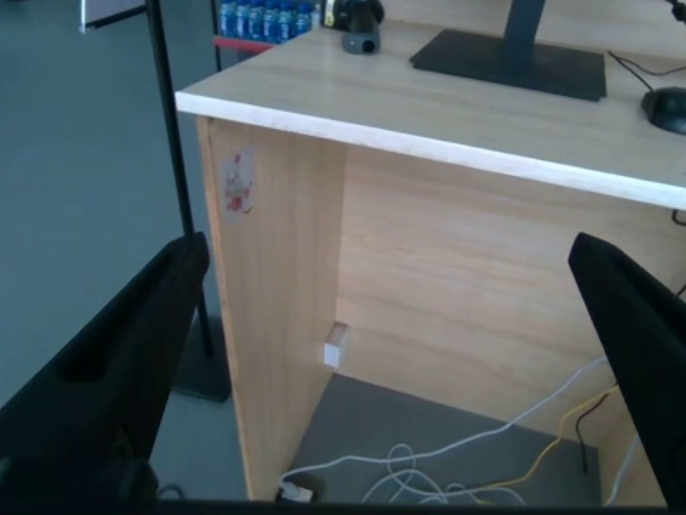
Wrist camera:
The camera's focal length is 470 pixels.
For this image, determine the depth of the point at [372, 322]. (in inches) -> 43.6
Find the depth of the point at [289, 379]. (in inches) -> 35.7
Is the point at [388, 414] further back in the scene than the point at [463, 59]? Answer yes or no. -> yes
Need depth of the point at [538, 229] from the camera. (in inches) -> 33.6
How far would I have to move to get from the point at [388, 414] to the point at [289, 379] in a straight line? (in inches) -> 14.8
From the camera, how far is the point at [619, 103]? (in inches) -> 18.8
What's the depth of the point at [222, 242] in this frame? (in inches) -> 20.3
